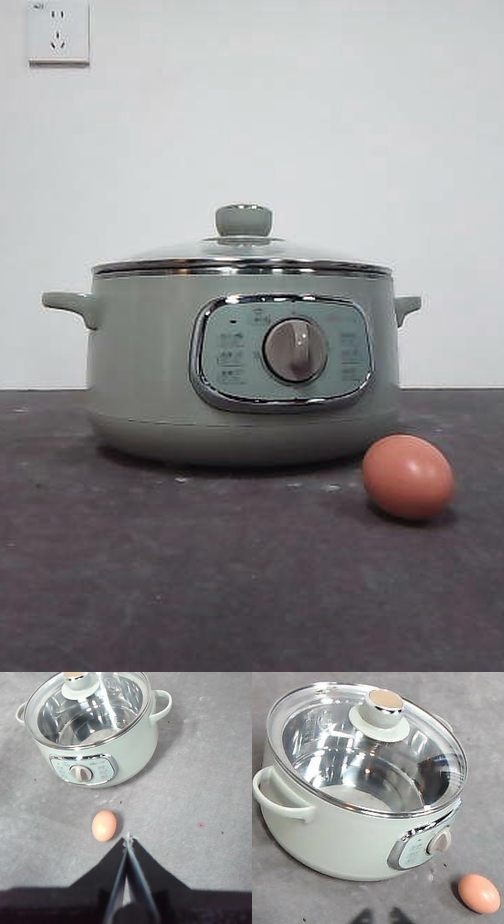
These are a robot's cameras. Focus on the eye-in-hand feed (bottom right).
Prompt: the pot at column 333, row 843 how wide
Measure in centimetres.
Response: 22.4 centimetres

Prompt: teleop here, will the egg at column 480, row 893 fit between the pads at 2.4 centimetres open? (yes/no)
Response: no

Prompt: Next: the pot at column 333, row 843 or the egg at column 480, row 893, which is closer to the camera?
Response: the pot

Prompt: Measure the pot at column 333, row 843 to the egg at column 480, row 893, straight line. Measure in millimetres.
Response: 199 millimetres

